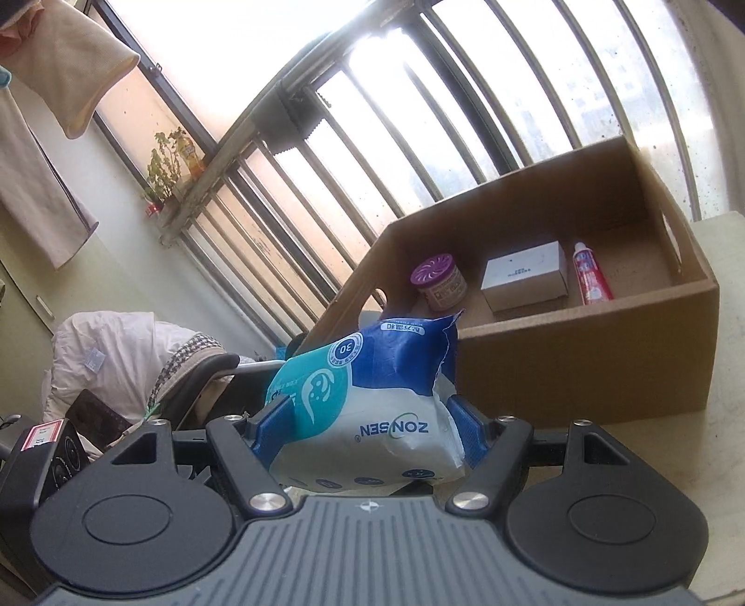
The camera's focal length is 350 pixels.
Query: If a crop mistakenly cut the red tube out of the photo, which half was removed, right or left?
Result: right
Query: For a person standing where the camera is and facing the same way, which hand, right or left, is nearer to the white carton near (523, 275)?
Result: right
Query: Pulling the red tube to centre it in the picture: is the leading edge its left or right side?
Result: left
